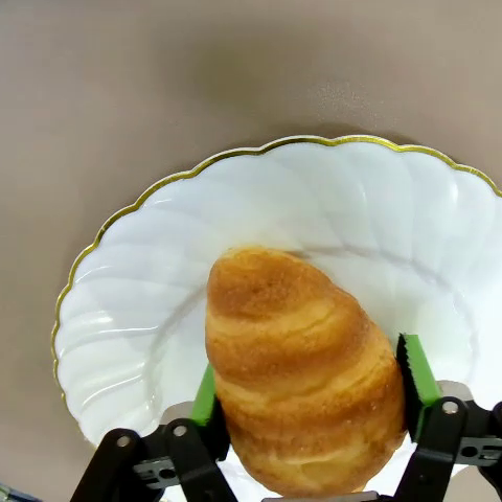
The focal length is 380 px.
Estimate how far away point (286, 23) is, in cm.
9.8
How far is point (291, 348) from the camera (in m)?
0.099
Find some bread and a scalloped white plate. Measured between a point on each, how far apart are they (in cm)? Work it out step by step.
Bread: at (309, 384), depth ≈ 10.1 cm
Scalloped white plate: at (438, 253), depth ≈ 12.4 cm
Gap in the image plane ≈ 5.9 cm
Depth gap = 12.4 - 10.1 = 2.3 cm
Straight-line distance = √(gap in the image plane² + depth gap²) = √(5.9² + 2.3²) = 6.3 cm
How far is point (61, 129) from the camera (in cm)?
10.6
